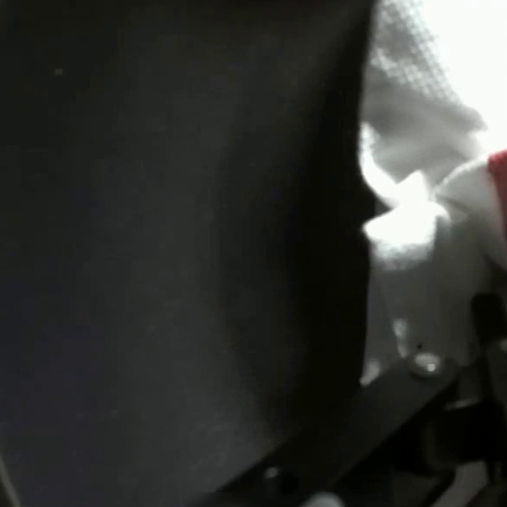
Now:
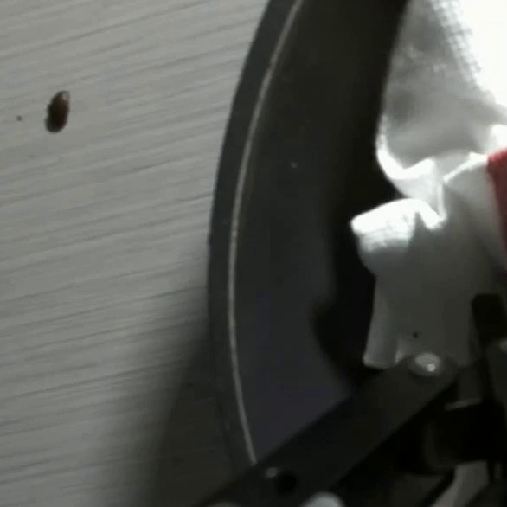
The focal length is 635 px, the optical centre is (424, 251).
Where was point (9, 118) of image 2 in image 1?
out of view
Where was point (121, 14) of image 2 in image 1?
out of view
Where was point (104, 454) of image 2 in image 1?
out of view
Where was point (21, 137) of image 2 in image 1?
out of view
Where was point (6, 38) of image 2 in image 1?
out of view
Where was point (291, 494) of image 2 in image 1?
on the gripper
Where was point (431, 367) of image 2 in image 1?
on the gripper
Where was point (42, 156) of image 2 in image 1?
out of view
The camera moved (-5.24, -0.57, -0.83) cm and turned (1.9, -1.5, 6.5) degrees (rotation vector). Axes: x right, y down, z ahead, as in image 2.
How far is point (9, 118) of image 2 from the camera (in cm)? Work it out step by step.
Match in image 1: out of view, so can't triangulate
Depth: about 20.6 cm
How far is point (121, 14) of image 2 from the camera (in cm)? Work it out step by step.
Match in image 1: out of view, so can't triangulate
Depth: about 19.9 cm
